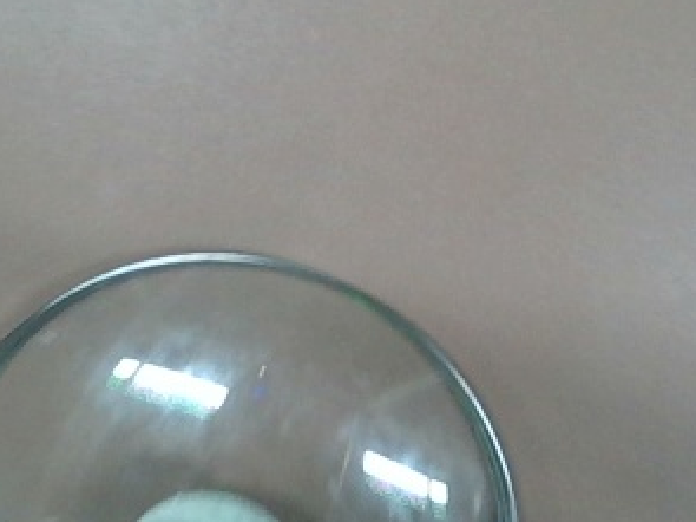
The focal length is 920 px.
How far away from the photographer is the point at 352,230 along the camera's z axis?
1.181ft

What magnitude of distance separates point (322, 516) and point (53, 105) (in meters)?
0.195

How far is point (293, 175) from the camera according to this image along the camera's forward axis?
357 mm

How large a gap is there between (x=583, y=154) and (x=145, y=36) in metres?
0.177

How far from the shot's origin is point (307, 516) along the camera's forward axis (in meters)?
0.372

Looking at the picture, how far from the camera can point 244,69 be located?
353 mm

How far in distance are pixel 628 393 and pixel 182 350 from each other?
17.9cm

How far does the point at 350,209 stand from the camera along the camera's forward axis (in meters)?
0.359

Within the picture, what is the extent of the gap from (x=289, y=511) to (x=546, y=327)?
127 millimetres

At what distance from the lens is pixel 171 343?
36.3cm

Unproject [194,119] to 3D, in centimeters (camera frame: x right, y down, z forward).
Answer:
(-6.0, -5.5, 35.4)

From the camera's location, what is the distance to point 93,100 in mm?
353

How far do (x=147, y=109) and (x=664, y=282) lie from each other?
8.45 inches

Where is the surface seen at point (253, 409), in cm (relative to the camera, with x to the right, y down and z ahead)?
(-3.8, 5.9, 36.6)

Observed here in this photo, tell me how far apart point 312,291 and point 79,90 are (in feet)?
0.393

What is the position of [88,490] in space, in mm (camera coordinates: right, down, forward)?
(-105, 92, 369)

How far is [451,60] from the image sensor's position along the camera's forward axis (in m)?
0.354

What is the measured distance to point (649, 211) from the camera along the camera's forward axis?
36.2 cm
